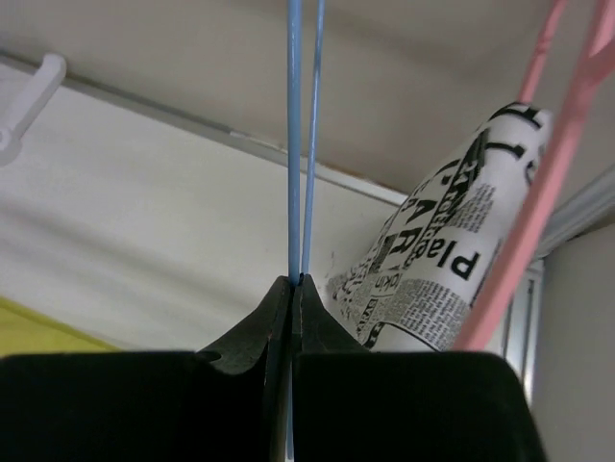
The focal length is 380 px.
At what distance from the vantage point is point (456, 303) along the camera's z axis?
0.232 metres

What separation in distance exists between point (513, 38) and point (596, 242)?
0.337 m

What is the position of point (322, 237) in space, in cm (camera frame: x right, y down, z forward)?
(2.0, 0.5, 57.2)

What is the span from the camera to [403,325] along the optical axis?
0.768 feet

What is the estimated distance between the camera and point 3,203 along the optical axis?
54.6 cm

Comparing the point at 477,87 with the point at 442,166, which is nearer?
the point at 442,166

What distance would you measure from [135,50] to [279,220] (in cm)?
33.4

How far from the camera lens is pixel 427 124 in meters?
0.504

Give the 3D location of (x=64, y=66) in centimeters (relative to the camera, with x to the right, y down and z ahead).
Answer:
(-41.7, -28.4, 64.1)

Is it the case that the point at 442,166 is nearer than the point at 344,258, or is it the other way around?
the point at 442,166

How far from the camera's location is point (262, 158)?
623mm

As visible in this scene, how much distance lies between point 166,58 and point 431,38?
379mm

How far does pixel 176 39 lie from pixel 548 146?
0.507m

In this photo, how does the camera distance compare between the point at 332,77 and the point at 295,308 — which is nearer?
the point at 295,308

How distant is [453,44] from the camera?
399mm

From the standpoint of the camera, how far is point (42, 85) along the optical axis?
2.018 ft

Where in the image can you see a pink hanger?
(538,192)

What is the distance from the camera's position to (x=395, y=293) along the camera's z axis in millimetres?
274
